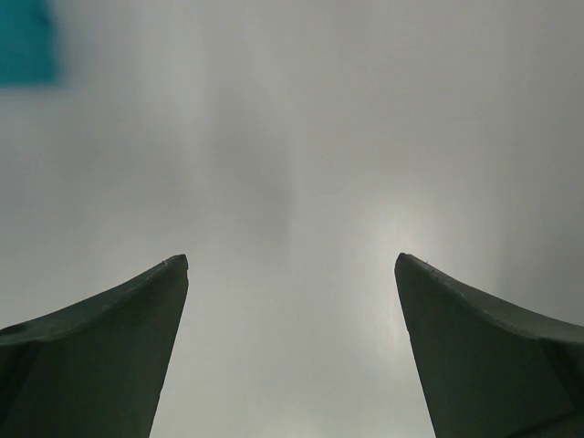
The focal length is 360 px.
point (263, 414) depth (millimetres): 256
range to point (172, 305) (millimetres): 131
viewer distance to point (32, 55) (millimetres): 216
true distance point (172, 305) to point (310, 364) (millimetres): 156
